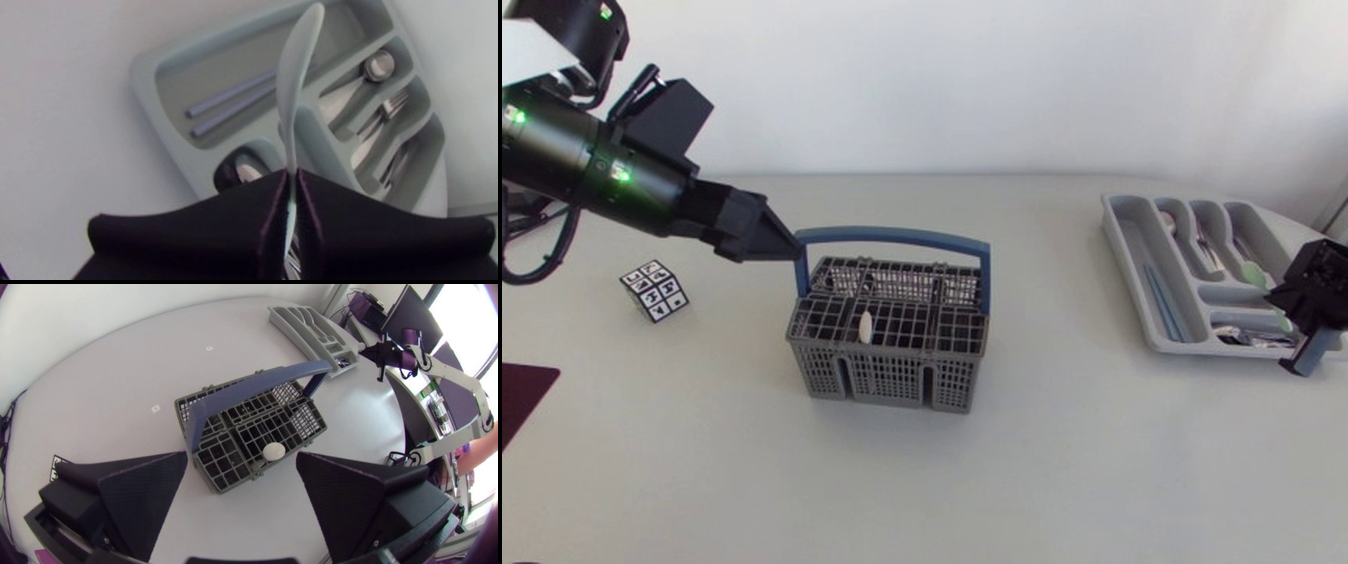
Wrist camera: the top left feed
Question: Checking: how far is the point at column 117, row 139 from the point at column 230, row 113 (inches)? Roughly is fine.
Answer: Somewhere around 4 inches.

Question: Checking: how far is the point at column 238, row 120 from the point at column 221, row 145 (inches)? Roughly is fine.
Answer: Somewhere around 2 inches.

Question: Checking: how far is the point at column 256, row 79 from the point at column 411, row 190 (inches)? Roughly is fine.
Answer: Somewhere around 10 inches.

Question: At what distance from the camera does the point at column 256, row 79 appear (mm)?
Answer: 271 millimeters or so.

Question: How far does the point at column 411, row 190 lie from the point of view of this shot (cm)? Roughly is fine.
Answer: Around 33 centimeters.

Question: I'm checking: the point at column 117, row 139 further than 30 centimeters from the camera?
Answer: no

